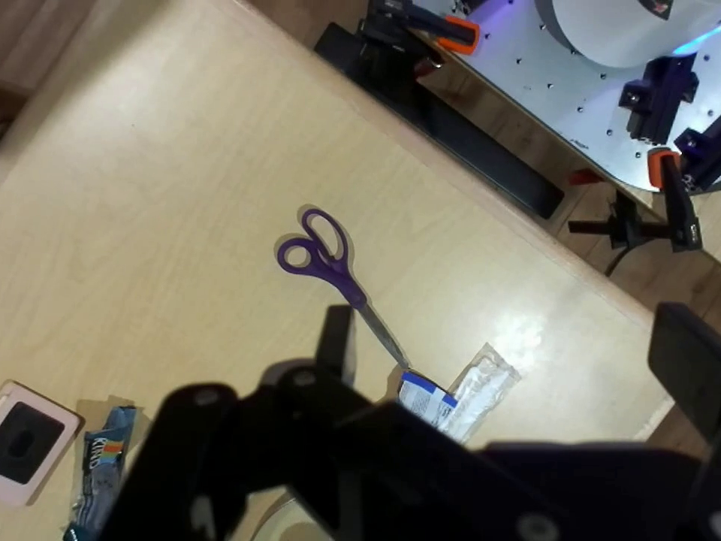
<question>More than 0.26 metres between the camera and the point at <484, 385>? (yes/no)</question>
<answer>yes</answer>
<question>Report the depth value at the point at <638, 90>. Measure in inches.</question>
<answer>21.4 inches</answer>
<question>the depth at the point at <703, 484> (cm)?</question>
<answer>7.4 centimetres</answer>
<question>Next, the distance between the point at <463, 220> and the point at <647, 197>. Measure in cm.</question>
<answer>20.3 centimetres</answer>
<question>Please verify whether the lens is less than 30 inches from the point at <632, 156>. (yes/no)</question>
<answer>yes</answer>
